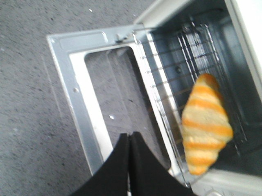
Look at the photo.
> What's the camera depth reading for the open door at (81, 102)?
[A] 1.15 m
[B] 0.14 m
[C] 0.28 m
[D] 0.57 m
C
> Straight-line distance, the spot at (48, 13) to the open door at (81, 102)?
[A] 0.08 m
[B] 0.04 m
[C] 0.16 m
C
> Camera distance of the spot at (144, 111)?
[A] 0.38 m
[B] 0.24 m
A
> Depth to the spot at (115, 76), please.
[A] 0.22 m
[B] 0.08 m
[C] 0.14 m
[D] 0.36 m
D
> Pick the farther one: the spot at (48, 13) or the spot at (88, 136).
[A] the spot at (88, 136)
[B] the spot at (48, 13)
B
